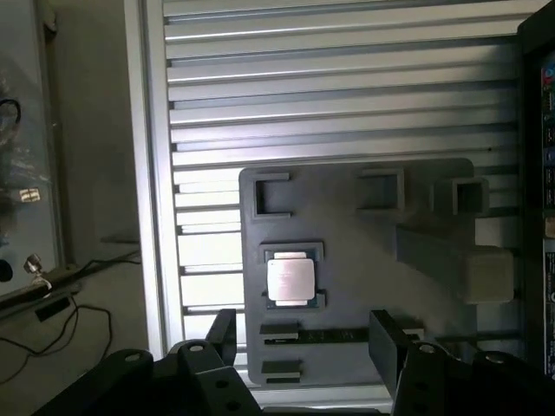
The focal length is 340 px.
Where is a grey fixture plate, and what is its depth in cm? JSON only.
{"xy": [364, 260], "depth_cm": 31.2}
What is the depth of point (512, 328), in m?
0.317
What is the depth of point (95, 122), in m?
1.134
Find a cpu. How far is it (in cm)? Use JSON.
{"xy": [290, 280], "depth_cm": 29.9}
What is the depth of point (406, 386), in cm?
8.2
